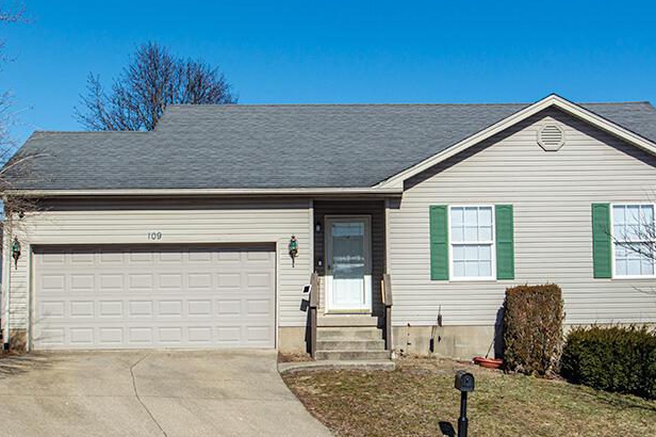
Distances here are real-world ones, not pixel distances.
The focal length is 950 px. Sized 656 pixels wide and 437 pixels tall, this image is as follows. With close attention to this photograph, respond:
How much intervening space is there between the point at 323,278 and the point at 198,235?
112 inches

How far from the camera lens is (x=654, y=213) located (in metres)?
18.5

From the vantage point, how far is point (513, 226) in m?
18.5

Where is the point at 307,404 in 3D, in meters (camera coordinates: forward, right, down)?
(14.11, -0.31, 2.75)

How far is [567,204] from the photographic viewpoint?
18.6 m

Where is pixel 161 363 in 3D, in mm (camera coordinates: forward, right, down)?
(16571, -2886, 2521)

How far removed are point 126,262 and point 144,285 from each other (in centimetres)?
55

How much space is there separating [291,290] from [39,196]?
16.4ft

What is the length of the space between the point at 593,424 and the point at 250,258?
24.3ft

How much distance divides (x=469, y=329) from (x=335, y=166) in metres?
4.18

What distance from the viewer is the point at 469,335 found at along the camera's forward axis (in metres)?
18.3

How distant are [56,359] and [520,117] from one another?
9.69 meters

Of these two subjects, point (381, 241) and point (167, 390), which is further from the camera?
point (381, 241)

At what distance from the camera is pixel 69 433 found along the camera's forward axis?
475 inches

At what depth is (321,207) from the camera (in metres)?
19.5

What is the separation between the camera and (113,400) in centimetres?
1388

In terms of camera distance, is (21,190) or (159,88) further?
(159,88)

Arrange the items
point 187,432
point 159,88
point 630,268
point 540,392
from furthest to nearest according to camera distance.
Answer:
point 159,88 > point 630,268 > point 540,392 > point 187,432

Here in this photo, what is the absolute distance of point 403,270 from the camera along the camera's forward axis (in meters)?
18.4

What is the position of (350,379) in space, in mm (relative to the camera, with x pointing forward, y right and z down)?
(15577, 377, 2642)

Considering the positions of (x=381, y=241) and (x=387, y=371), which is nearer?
(x=387, y=371)

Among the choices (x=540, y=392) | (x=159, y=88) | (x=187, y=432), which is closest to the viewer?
(x=187, y=432)

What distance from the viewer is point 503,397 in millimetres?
14923
